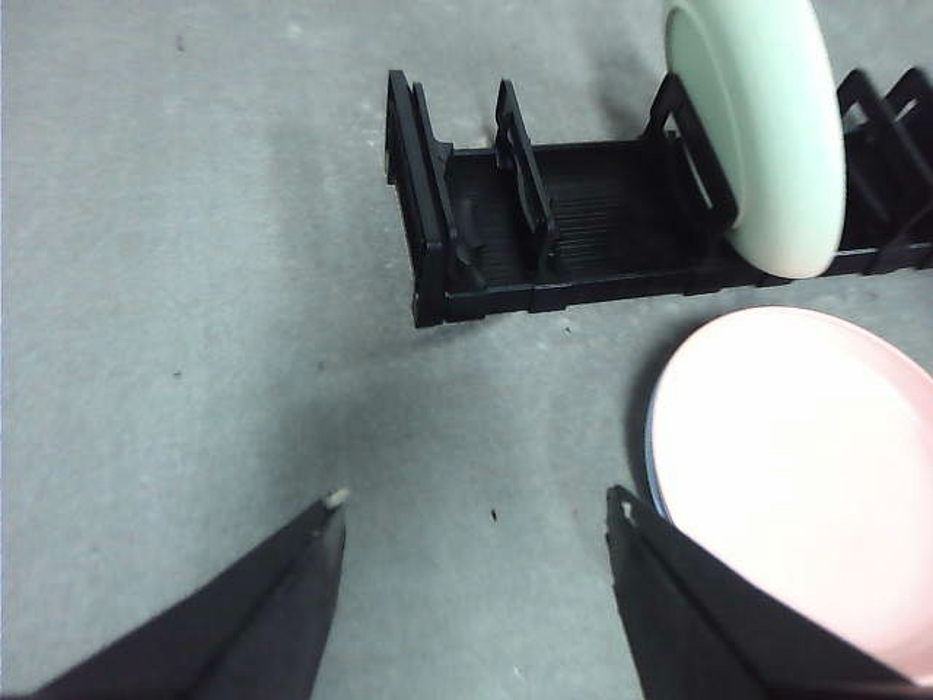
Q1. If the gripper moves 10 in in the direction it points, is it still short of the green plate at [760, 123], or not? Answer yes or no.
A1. no

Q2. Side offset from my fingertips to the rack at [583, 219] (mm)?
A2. 68 mm to the right

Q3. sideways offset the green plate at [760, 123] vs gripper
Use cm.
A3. 11.9 cm to the right

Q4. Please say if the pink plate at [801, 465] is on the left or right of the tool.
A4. right

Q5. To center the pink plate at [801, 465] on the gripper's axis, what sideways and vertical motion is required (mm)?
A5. 181 mm to the right / 121 mm down

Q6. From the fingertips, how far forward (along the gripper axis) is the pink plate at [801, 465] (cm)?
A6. 22.3 cm

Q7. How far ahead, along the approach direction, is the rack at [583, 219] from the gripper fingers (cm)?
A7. 32.5 cm

